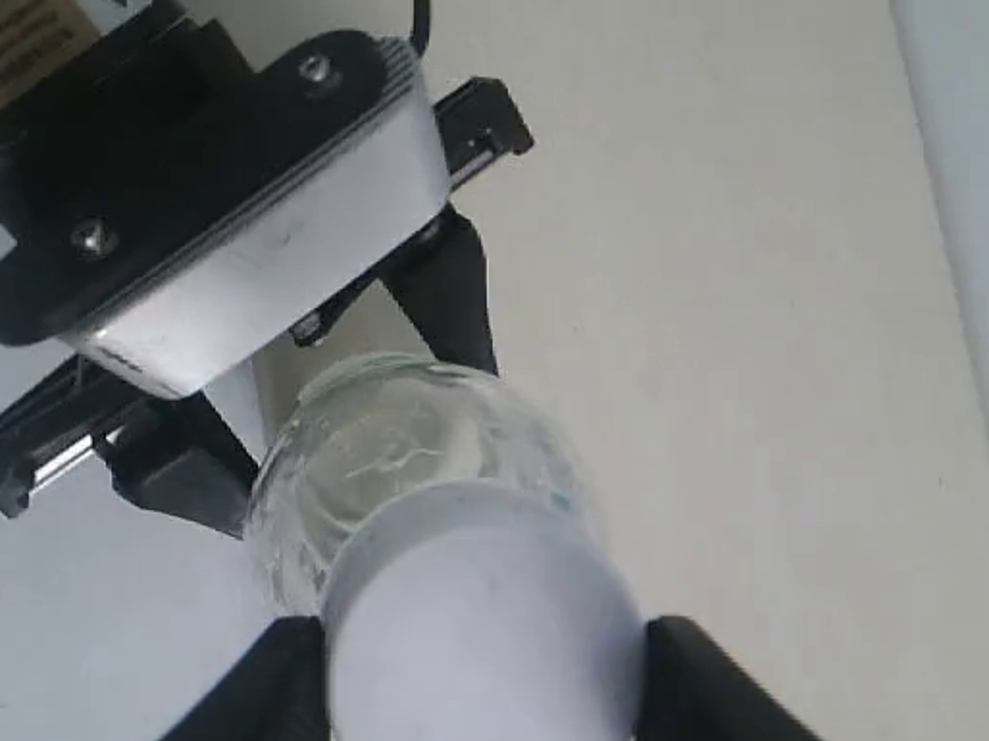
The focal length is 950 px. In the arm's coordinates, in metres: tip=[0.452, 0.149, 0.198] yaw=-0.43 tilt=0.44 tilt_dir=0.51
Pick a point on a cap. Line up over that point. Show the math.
Cap: pixel (478, 657)
Where the gripper would land: (296, 519)
Gap right in the image ~ -0.005 m (as if seen from straight overhead; perspective puts the point's pixel right of the landing spot)
Gap up in the image ~ 0.009 m (as if seen from straight overhead; perspective puts the point's pixel below the landing spot)
Image right, in the arm's axes = (cos(yaw), sin(yaw)) = (cos(-0.43), sin(-0.43)) = (0.909, -0.417)
Image up, in the arm's axes = (-sin(yaw), cos(yaw)) = (0.417, 0.909)
Move = gap right * image right + gap up * image up = -0.005 * (0.909, -0.417) + 0.009 * (0.417, 0.909) = (-0.001, 0.010) m
Target = tip + move = (0.452, 0.149) + (-0.001, 0.010) = (0.451, 0.159) m
Distance to move = sqrt((-0.001)**2 + 0.010**2) = 0.010 m
Lined up already (within 0.02 m)? 0.010 < 0.02, so yes
